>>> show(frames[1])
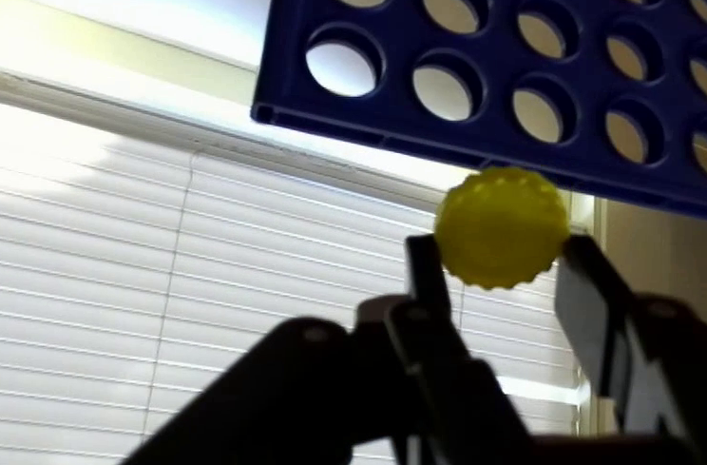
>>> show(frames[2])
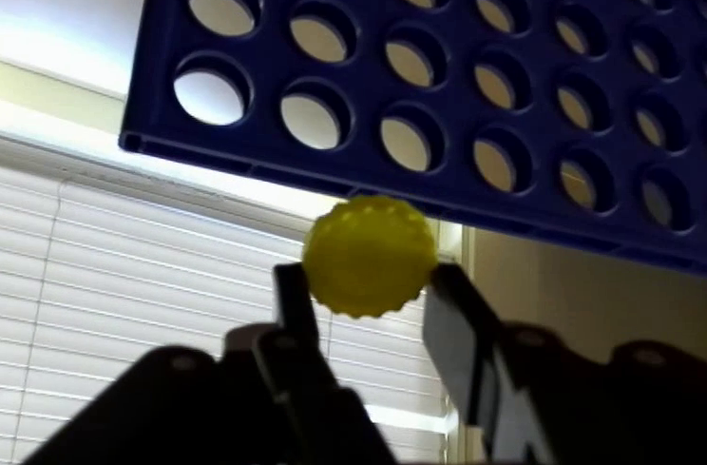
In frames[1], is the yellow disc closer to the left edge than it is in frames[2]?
No
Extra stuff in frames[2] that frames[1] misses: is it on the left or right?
Right
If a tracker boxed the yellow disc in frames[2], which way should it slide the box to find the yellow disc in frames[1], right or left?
Right
